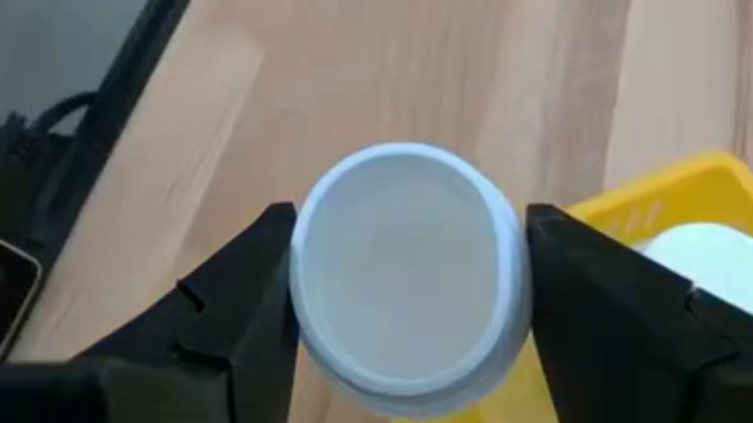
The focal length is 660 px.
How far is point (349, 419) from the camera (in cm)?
20.3
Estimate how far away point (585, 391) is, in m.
0.082
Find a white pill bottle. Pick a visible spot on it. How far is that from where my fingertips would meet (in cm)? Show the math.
Where the fingertips would meet: at (409, 233), depth ≈ 10.9 cm
White pill bottle: at (408, 281), depth ≈ 9.0 cm
Forward = object depth − fingertip depth = 9.0 − 10.9 = -1.9 cm
Right of the fingertips ≈ -0.2 cm
Down from the fingertips ≈ 0.3 cm
Distance = √(forward² + right² + down²) = √((-1.9)² + (-0.2)² + 0.3²) = 1.9 cm
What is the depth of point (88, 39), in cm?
122.4
